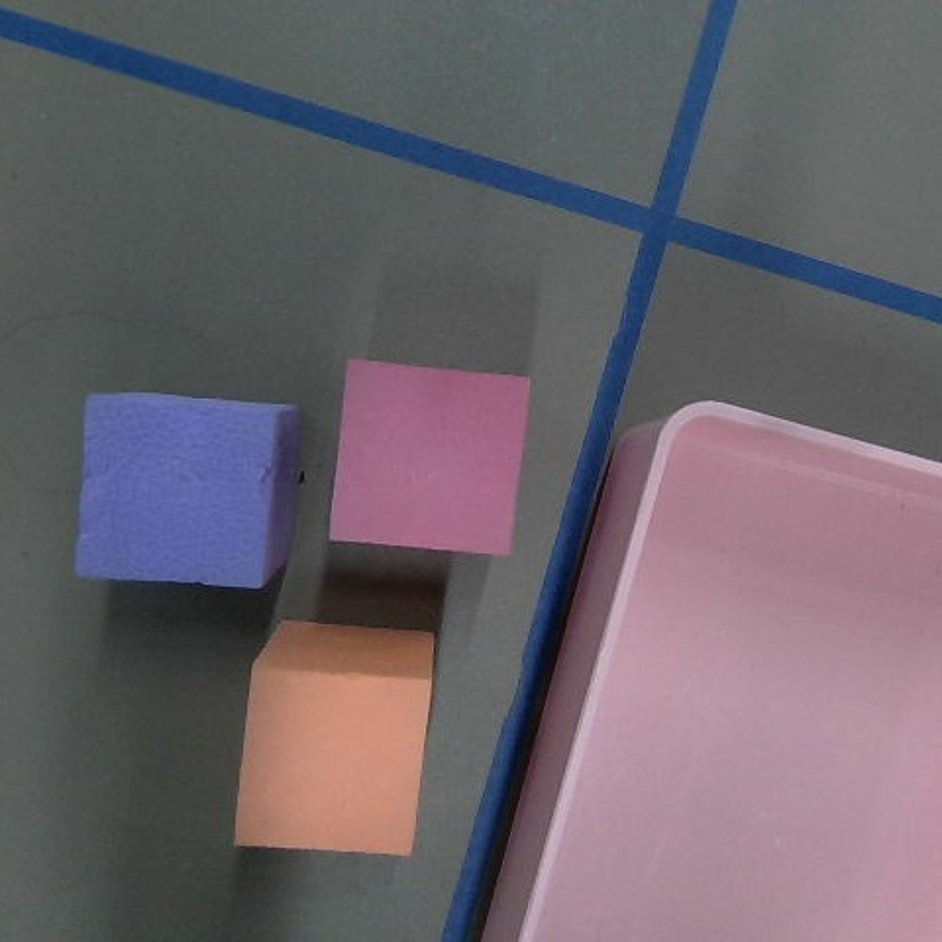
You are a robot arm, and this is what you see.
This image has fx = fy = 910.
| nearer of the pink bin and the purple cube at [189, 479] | The purple cube |
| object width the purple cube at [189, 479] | 0.069 metres |
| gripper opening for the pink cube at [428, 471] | 0.059 metres |
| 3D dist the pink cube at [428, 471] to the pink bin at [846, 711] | 0.211 metres |
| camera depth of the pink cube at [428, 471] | 0.297 metres |
